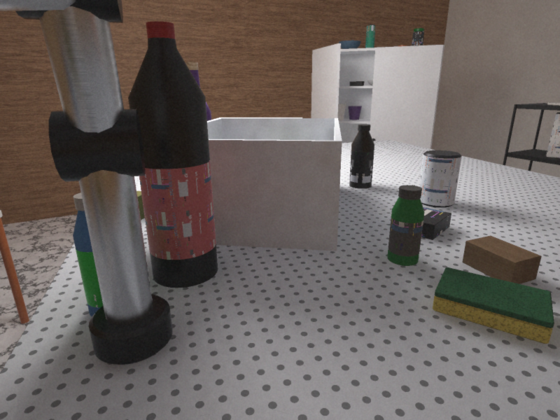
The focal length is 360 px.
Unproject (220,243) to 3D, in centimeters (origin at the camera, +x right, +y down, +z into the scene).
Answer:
(-9.7, 5.4, 58.2)

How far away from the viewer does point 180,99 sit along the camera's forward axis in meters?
0.392

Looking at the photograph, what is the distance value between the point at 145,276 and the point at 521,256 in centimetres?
45.2

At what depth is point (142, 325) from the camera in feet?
1.086

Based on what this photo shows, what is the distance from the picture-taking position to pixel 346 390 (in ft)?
0.989

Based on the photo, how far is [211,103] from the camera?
2.821 metres

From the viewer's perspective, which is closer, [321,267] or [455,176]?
[321,267]

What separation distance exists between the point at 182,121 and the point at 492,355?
1.295 feet

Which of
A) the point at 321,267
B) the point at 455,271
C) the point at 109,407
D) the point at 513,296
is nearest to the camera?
the point at 109,407

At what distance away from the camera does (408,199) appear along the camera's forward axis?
1.599 ft

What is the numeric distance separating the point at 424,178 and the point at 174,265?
0.551 meters

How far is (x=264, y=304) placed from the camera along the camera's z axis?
0.421 metres

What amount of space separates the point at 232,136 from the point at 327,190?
46.6 cm

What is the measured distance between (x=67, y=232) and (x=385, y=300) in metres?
2.373

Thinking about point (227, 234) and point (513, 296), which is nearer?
point (513, 296)

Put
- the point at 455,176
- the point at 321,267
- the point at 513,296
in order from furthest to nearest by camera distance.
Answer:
the point at 455,176, the point at 321,267, the point at 513,296

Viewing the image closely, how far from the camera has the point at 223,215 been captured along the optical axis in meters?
0.565

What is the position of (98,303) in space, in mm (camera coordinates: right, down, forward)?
(-199, 102, 391)

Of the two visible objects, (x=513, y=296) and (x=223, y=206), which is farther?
(x=223, y=206)

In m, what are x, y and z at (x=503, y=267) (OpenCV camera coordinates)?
(0.286, 0.073, 0.458)

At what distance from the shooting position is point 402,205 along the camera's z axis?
19.32 inches

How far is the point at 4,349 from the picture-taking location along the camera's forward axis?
1.258m

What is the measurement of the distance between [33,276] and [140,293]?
1801 mm
